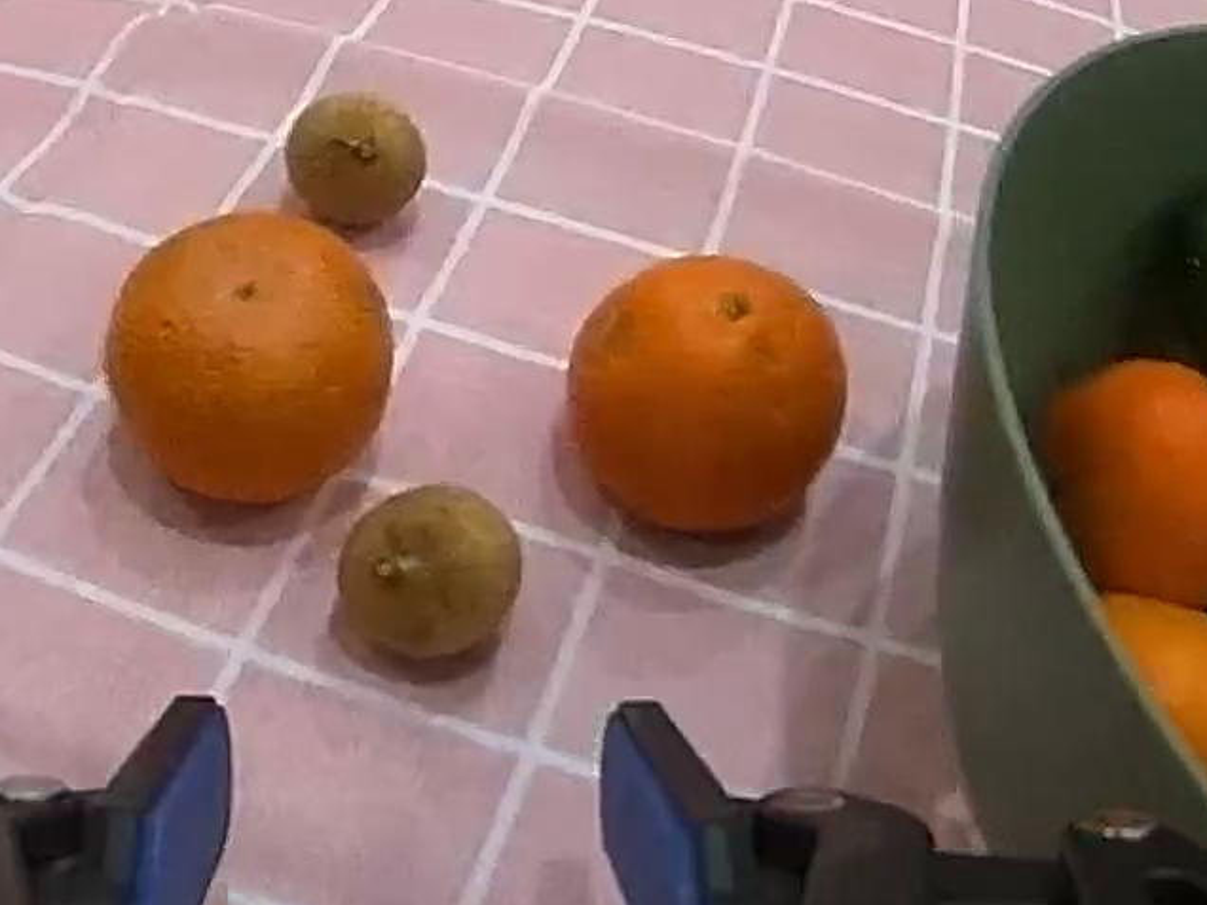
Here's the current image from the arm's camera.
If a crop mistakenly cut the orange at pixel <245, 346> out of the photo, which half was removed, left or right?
Left.

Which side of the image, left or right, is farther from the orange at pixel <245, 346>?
Right.

